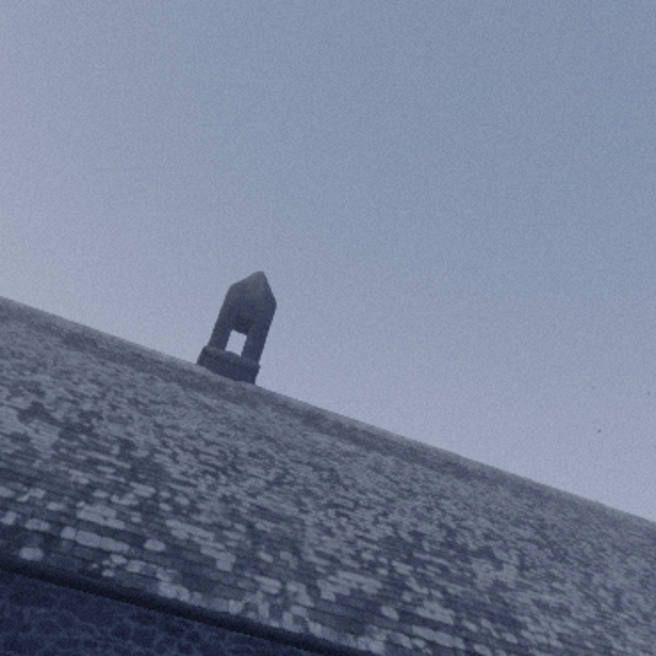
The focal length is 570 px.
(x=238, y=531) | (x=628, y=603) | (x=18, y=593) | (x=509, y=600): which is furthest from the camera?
(x=628, y=603)

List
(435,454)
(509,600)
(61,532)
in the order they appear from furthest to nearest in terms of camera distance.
(435,454)
(509,600)
(61,532)

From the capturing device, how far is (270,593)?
9.60 m

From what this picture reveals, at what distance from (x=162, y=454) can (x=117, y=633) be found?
434 centimetres

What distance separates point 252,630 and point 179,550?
1896 millimetres

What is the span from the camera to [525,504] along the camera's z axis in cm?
1746

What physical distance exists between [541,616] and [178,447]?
8.84 m

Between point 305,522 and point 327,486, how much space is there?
6.16 ft

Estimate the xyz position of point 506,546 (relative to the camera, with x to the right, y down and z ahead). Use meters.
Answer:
(4.57, 5.70, 14.38)

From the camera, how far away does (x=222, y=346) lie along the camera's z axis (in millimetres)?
17649

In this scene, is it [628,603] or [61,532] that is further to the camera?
[628,603]

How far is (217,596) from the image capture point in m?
9.05

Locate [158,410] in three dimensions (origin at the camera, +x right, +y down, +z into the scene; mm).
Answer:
(-4264, 2141, 14094)

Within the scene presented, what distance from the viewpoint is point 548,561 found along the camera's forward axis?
47.6ft

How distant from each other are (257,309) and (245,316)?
1.64ft

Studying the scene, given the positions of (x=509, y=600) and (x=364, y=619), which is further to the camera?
(x=509, y=600)

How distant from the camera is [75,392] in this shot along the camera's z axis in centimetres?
1324

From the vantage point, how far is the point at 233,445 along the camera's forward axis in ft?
45.8

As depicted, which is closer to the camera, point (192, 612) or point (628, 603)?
point (192, 612)

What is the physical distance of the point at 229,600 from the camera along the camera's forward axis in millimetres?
9084

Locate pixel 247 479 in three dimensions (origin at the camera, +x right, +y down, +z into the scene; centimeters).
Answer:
(-185, 352, 1275)

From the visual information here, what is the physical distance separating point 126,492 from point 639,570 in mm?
14386

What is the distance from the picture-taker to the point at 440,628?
10.5 meters
